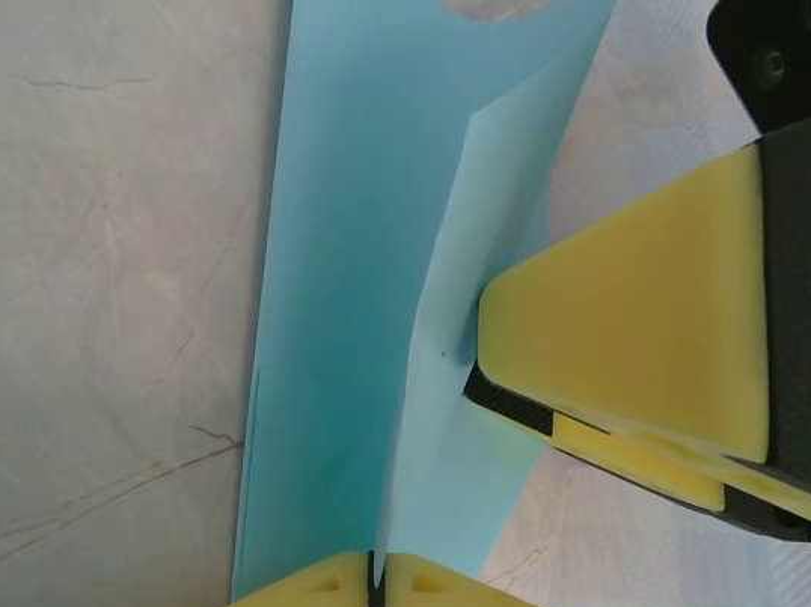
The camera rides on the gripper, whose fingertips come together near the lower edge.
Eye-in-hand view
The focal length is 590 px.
Q1. Sideways adjustment for the light blue paper at x=397, y=83 (mm)?
A1. 5 mm right.

Q2. How far ahead of the fingertips, in the direction they point, is the light blue paper at x=397, y=83 (mm)?
A2. 71 mm.

Q3. In camera terms, does the TCP go up or down to point at the light blue paper at x=397, y=83?
A3. Up.

